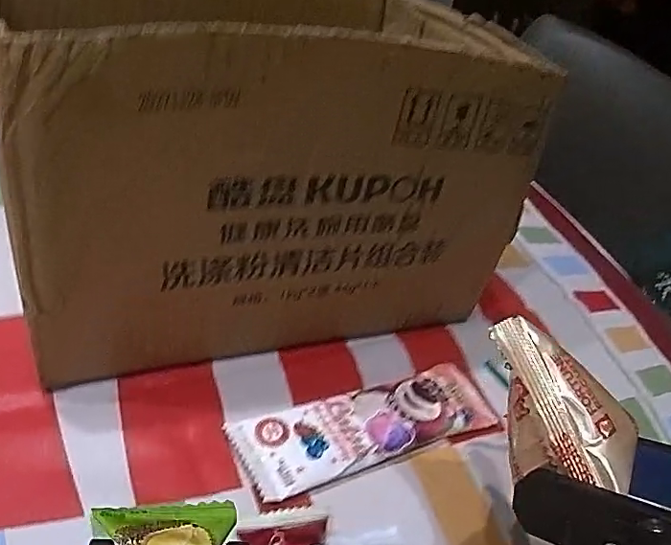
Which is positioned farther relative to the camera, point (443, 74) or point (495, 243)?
point (495, 243)

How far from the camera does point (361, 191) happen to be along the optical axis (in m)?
0.231

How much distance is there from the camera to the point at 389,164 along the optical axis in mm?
228

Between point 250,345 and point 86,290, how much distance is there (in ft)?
0.278

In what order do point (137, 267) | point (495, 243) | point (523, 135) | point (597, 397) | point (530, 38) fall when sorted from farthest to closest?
1. point (530, 38)
2. point (495, 243)
3. point (523, 135)
4. point (137, 267)
5. point (597, 397)

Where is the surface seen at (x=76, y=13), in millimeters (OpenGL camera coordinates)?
(-118, 139, -261)

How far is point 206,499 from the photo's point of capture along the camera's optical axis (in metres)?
0.204

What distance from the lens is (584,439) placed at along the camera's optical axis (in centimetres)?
14.8

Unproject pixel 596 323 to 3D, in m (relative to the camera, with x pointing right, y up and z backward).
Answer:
(0.179, -0.024, -0.374)

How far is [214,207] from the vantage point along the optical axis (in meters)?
0.204

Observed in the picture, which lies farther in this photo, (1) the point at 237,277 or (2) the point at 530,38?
(2) the point at 530,38

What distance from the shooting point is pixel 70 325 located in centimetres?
20.6

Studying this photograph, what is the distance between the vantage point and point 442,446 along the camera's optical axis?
255 mm

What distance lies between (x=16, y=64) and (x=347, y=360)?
19.6 cm

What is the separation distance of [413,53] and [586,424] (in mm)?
132

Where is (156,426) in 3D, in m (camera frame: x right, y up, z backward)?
(-0.072, -0.062, -0.224)

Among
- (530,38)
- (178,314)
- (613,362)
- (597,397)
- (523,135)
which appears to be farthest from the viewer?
(530,38)

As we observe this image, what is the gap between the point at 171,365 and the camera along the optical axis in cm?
25.0

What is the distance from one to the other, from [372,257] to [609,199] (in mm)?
627

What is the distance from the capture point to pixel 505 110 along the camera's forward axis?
23.6 cm

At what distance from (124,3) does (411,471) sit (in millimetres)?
263

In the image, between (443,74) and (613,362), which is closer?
(443,74)

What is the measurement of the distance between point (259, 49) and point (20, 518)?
7.17 inches
